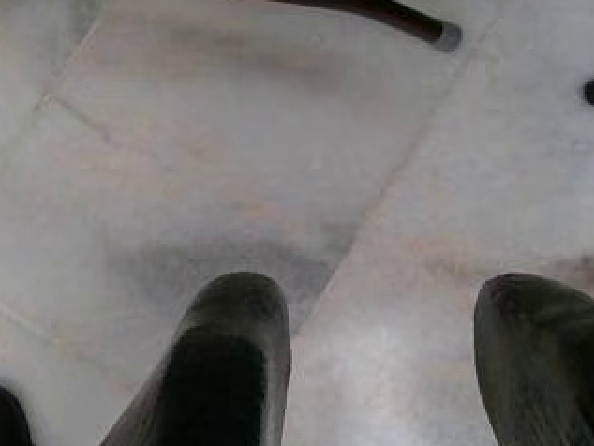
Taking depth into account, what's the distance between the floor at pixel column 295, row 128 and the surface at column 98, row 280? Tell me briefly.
Straight line: 22.5 cm.
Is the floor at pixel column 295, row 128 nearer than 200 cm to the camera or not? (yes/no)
Yes.
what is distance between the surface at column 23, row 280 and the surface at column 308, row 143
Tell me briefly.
28.6 cm
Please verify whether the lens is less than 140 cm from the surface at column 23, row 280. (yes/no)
Yes.
